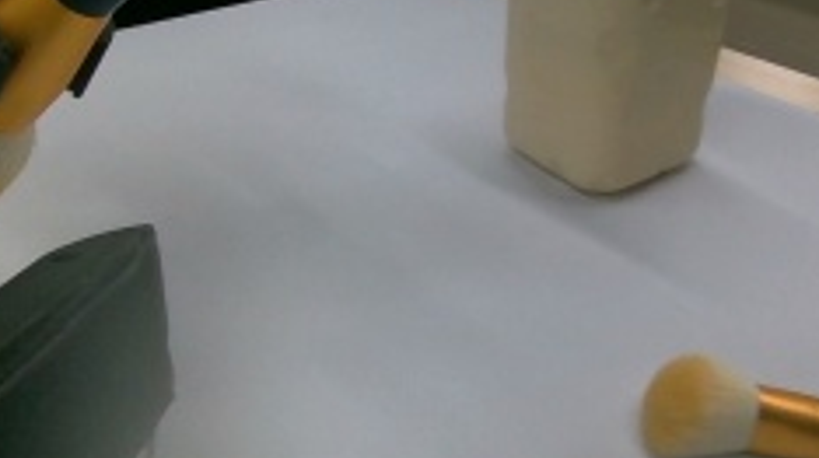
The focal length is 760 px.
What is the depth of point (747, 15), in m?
1.55
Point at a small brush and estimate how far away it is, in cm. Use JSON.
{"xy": [775, 421], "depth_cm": 22.8}
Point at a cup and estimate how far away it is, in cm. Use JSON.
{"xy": [621, 47], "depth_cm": 31.5}
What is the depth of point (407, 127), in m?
0.42
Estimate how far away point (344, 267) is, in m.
0.32
